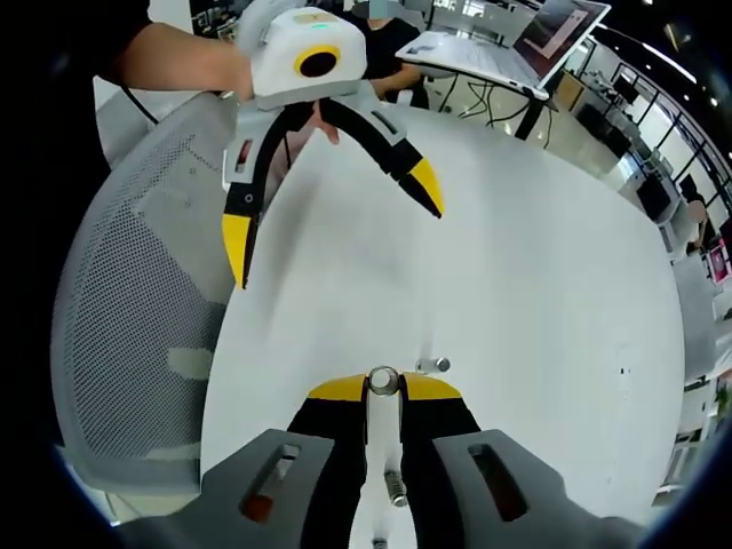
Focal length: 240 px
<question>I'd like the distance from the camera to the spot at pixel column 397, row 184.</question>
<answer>That's 12.4 in.</answer>
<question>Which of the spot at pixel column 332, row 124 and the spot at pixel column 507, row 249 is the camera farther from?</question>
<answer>I think the spot at pixel column 507, row 249.</answer>
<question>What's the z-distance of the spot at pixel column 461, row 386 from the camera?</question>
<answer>That's 8.3 in.</answer>
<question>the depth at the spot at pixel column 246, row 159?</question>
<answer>Looks like 5.2 in.</answer>
